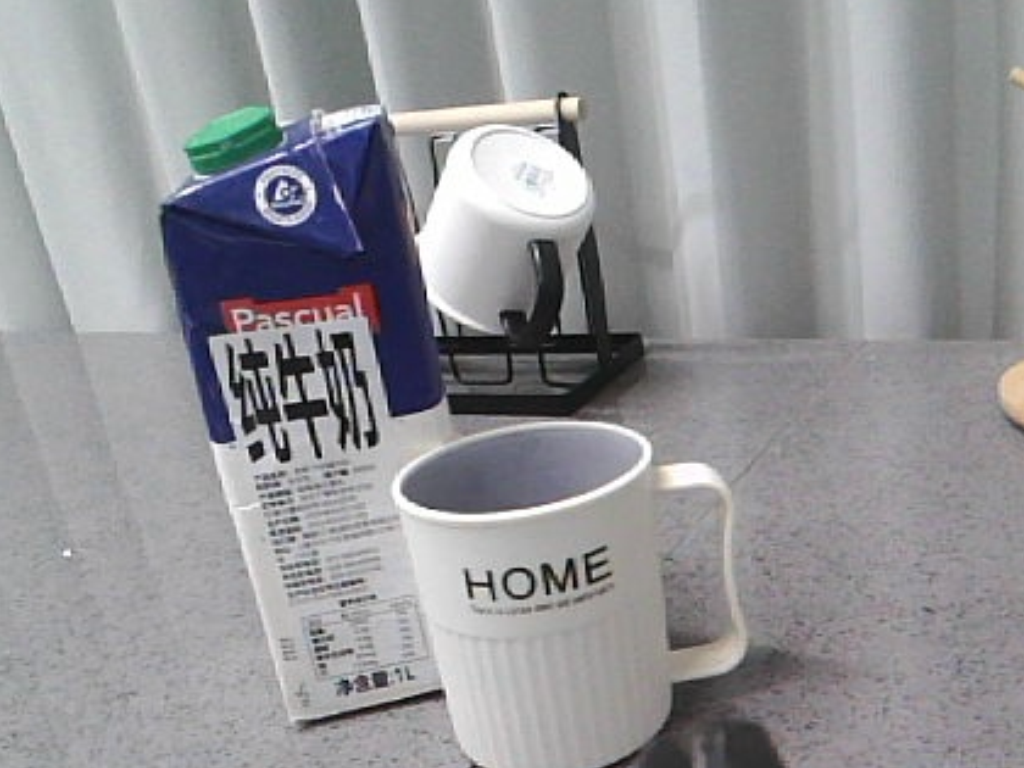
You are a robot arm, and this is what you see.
open gripper how much for the milk carton at (288, 240)? [inches] Use a full sentence. A grasp on the milk carton at (288, 240) requires a jaw opening of about 3.0 inches.
How far away from the viewer does the milk carton at (288, 240) sit? [inches] Use a full sentence. The camera is separated from the milk carton at (288, 240) by 14.9 inches.
In the real world, how long is the milk carton at (288, 240)? [inches] Use a full sentence. Based on the photo, the length of the milk carton at (288, 240) is estimated at 8.2 inches.
